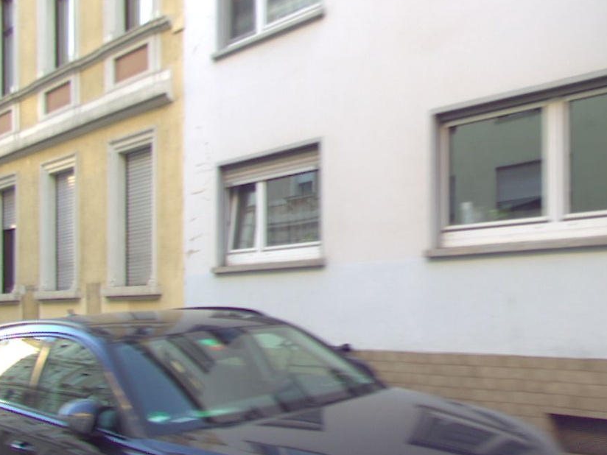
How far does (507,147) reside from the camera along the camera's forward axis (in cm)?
982

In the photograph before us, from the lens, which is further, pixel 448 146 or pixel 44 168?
pixel 44 168

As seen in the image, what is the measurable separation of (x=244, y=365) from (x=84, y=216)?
8.23 meters

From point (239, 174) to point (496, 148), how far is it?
338 centimetres

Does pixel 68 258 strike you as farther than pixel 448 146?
Yes

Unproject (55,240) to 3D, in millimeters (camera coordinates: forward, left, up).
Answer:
(13690, 4285, -262)

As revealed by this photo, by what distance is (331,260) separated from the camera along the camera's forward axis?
800 centimetres

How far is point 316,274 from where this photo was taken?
8187mm

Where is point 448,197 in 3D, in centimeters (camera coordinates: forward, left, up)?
(701, -141, 28)

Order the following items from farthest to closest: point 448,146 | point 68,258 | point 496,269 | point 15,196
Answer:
point 15,196 > point 68,258 > point 448,146 > point 496,269

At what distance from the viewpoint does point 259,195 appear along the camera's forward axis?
10.5 meters

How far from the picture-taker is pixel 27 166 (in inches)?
569

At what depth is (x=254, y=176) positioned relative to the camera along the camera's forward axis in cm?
934

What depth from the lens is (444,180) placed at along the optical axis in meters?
7.02

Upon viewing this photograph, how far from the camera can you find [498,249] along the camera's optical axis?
629 cm

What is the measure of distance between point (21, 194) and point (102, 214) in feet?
10.7

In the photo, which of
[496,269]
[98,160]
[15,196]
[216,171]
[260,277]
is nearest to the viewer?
[496,269]

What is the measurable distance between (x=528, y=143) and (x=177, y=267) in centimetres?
501

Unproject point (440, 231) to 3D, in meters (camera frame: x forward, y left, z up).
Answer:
(6.94, -1.31, -0.03)

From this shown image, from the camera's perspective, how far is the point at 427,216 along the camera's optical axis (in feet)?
23.0

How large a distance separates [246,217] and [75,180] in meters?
4.24

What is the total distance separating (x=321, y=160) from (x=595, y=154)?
417 centimetres

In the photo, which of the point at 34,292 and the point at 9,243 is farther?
the point at 9,243
